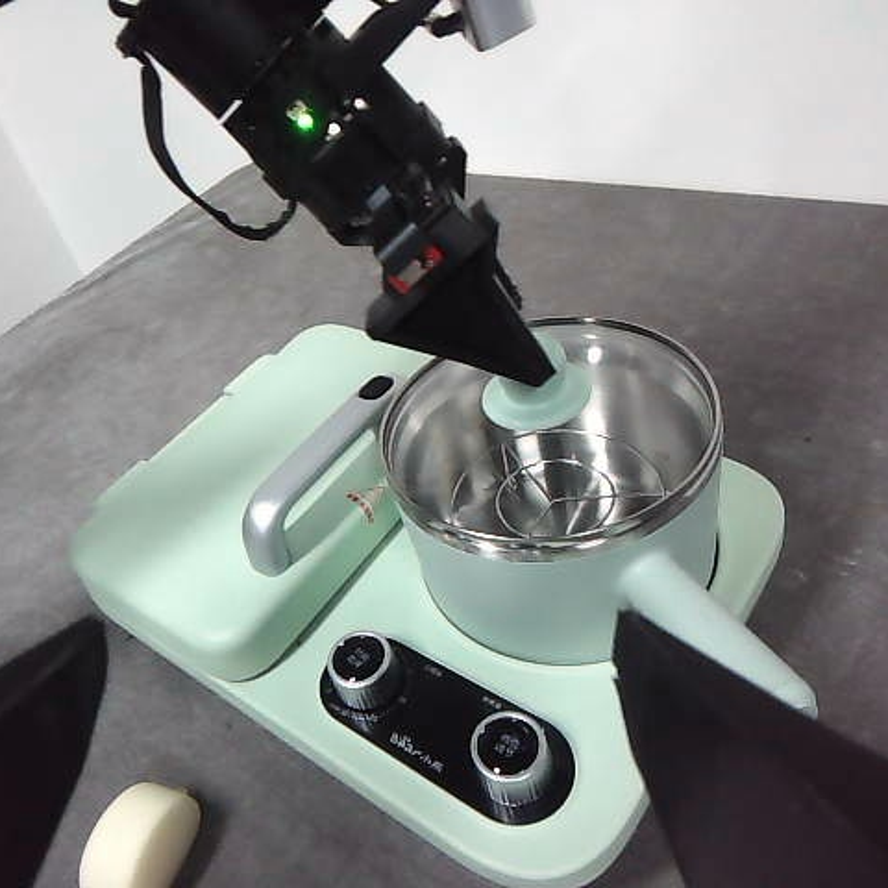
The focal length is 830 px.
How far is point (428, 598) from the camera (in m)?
0.446
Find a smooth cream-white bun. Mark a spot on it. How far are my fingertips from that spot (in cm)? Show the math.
Where the fingertips would meet: at (365, 642), depth ≈ 12.3 cm
Smooth cream-white bun: at (141, 840), depth ≈ 40.3 cm
Ahead = object depth − fingertip depth = 40.3 − 12.3 = 28.0 cm
Right of the fingertips ≈ -10.6 cm
Down from the fingertips ≈ 16.3 cm
Straight-line distance = √(ahead² + right² + down²) = √(28.0² + (-10.6)² + 16.3²) = 34.1 cm
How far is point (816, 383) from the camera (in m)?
0.561
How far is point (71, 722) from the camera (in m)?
0.109
